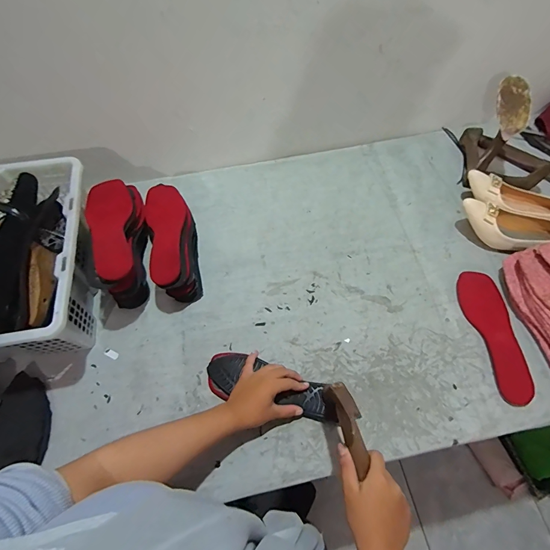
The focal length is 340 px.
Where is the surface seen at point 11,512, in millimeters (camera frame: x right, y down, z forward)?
(-199, 180, 259)

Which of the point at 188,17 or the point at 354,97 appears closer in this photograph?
the point at 188,17

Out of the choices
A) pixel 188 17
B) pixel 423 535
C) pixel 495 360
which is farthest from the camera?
pixel 423 535

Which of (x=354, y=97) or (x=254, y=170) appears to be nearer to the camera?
(x=354, y=97)

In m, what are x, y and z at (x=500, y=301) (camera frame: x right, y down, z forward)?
(0.426, 0.049, 0.646)

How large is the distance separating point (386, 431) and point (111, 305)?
56.4 cm

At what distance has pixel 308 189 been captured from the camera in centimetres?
81.7

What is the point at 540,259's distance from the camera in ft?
2.083

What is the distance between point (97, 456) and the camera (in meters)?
0.369

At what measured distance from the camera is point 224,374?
1.968ft

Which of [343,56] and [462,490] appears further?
[462,490]

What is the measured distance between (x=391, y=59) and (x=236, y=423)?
731mm

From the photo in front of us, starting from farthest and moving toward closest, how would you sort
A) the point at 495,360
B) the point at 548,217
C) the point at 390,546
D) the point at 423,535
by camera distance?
the point at 423,535, the point at 548,217, the point at 495,360, the point at 390,546

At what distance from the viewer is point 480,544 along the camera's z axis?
1121 millimetres

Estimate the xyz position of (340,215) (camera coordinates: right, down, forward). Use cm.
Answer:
(14.8, -13.5, 77.6)

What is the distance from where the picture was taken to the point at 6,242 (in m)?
0.483

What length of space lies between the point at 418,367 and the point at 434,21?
64.0 centimetres

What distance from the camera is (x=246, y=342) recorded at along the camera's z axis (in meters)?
0.643

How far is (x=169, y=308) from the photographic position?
2.204ft

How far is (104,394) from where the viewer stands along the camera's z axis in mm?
595

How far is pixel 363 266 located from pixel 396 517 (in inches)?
17.24

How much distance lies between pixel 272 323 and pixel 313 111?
0.476 meters

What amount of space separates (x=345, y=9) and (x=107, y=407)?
31.46 inches
